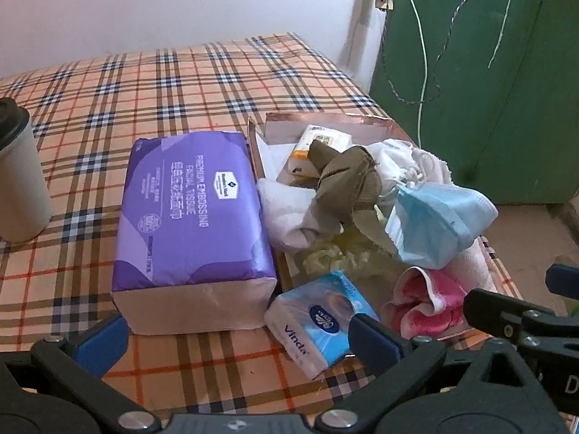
### Could you tell me the width of the purple tissue pack near (190, 219)?
~3.6 in

### Please determine how far apart the purple tissue pack near (190, 219) and the plaid tablecloth near (112, 109) are.
~12.6 in

### Please tell me the depth of the plaid tablecloth near (112, 109) as seen from the camera.
~17.1 in

### distance from camera to the purple tissue pack near (190, 219)?
~8.2 in

